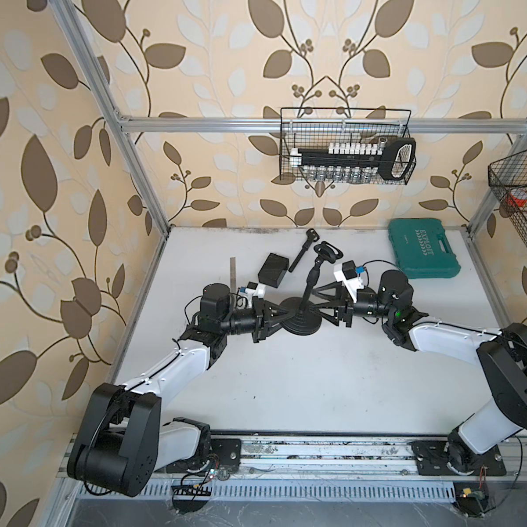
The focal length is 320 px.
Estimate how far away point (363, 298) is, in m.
0.736
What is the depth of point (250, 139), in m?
0.986
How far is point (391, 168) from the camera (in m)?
0.880
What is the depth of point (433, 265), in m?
1.080
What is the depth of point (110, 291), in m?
0.935
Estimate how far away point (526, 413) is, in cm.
45.6
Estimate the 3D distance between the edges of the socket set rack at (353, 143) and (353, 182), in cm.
10.5
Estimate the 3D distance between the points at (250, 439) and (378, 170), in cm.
76.2
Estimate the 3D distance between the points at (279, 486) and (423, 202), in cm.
97.4
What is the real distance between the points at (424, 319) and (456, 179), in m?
0.648
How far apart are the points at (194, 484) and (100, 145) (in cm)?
89.7
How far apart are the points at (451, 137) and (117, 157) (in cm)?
101.2
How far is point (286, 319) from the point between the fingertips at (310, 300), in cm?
7.3
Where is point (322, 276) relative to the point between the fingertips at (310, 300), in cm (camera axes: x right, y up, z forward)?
2.4, 5.9, -6.3
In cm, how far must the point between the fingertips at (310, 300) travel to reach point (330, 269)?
10.7
